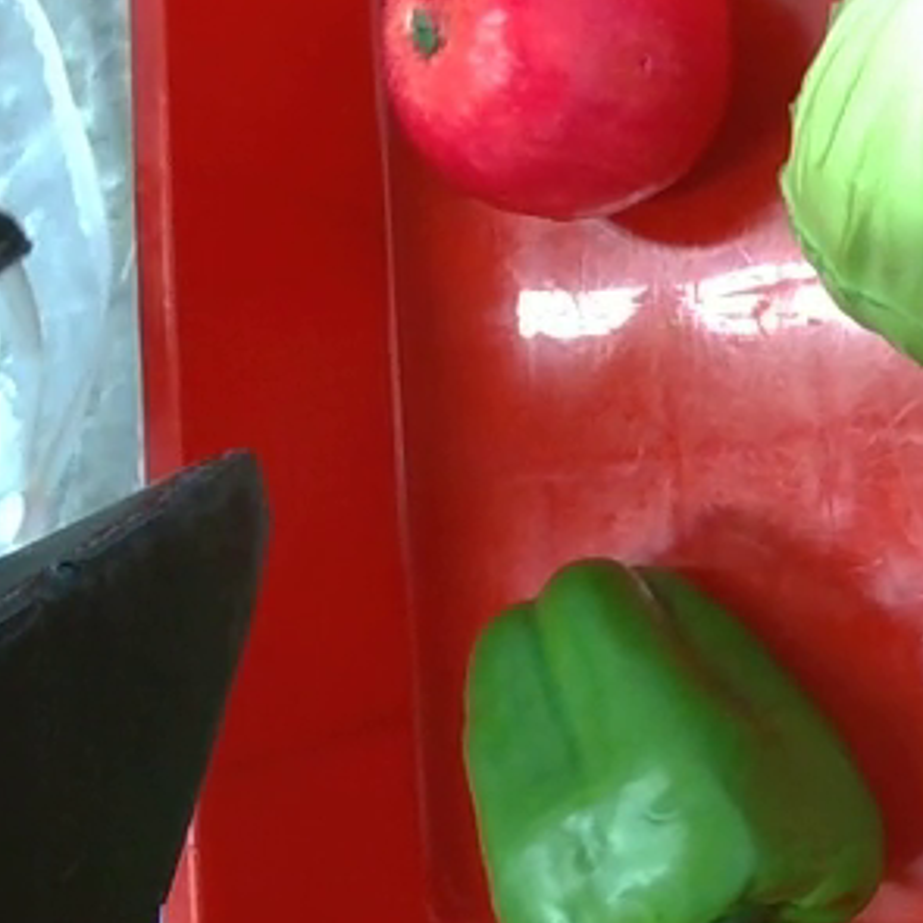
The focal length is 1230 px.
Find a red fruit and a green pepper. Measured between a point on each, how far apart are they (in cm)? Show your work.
Red fruit: at (552, 14), depth ≈ 25.3 cm
Green pepper: at (677, 818), depth ≈ 22.9 cm
Gap across the image ≈ 15.8 cm
Depth gap = 25.3 - 22.9 = 2.4 cm
Distance = √(gap across the image² + depth gap²) = √(15.8² + 2.4²) = 16.0 cm
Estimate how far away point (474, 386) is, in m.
0.339
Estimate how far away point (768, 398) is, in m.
0.297
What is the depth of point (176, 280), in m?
0.295
